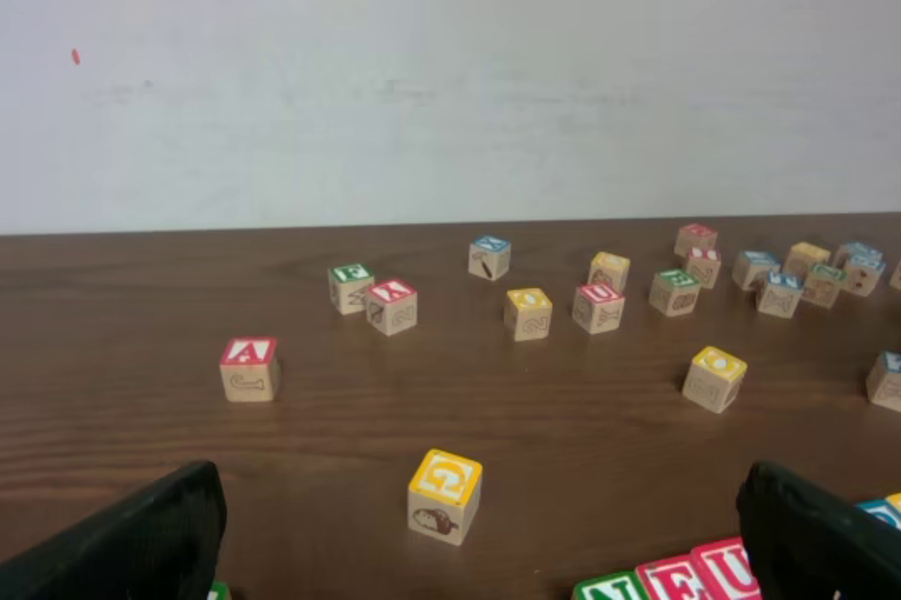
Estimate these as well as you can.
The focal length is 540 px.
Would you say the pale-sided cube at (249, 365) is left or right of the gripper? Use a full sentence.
Horizontally, the pale-sided cube at (249, 365) is offset from the gripper to the left.
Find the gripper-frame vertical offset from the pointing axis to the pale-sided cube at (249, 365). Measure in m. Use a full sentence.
The gripper's vertical error to the pale-sided cube at (249, 365), expressed in its own frame, is 0.112 metres down.
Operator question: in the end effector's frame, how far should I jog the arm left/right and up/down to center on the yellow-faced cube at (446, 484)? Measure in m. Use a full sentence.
To center the yellow-faced cube at (446, 484) on the tool axis, the gripper moves 0.015 metres left and 0.127 metres down.
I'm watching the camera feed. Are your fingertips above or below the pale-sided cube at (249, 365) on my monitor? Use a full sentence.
The fingertips appear below the pale-sided cube at (249, 365) in the image.
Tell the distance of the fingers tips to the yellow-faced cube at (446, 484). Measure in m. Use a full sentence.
The gap between the jaw tips and the yellow-faced cube at (446, 484) is about 0.183 metres.
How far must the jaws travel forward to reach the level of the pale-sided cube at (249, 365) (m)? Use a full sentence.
The pale-sided cube at (249, 365) lies ahead of the gripper tips, along the gripper axis, by 0.214 metres.
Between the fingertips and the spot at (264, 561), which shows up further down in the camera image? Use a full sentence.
The spot at (264, 561) is further down in the camera image.
